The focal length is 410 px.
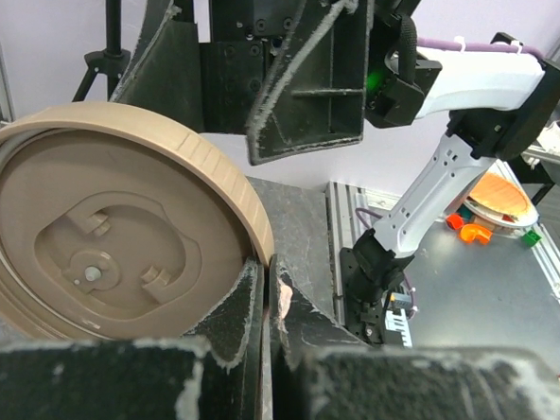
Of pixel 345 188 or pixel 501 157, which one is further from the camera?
pixel 345 188

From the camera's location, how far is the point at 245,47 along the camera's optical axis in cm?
22.0

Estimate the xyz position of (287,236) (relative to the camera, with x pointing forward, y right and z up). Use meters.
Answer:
(0.805, 0.013, -0.051)

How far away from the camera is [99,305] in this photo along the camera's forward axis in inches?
6.73

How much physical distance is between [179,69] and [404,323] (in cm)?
64.4

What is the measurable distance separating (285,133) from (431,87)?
257 mm

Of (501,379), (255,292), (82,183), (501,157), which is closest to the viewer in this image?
(501,379)

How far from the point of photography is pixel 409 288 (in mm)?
784

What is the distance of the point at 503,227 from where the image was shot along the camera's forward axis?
3.185 ft

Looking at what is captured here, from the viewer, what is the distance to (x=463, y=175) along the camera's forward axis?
0.524 m

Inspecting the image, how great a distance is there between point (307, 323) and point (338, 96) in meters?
0.132

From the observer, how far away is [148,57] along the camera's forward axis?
0.187 meters

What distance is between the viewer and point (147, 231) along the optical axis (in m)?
0.148

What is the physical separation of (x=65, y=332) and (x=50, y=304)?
1.4 centimetres

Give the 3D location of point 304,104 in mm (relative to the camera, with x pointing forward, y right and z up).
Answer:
(170, 10, 44)

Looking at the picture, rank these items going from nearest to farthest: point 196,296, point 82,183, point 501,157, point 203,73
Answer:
point 82,183 < point 196,296 < point 203,73 < point 501,157

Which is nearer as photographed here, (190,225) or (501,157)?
(190,225)

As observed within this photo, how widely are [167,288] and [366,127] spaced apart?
0.771m

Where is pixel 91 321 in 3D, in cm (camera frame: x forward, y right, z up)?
(17.1, -8.0, -4.7)

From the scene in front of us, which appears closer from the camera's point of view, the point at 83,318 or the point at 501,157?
the point at 83,318

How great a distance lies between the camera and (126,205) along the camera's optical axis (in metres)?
0.143

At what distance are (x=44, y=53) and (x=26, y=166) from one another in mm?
793

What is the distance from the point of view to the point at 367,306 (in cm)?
71.5
